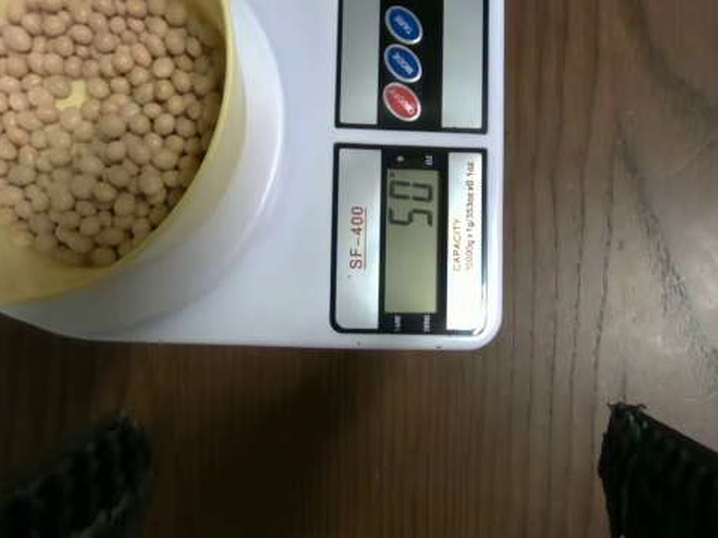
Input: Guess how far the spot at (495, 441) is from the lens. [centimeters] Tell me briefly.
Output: Relative to the camera, the spot at (495, 441) sits at a depth of 18.4 cm.
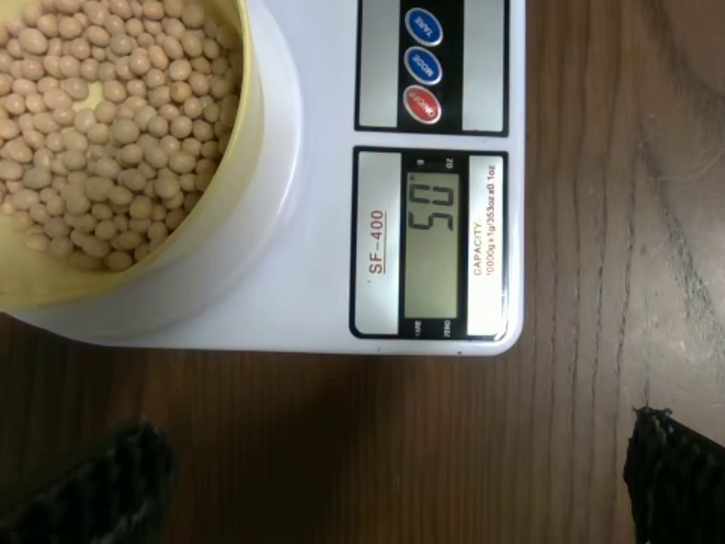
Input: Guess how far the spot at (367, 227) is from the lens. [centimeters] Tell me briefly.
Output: Relative to the camera, the spot at (367, 227) sits at a depth of 17.5 cm.
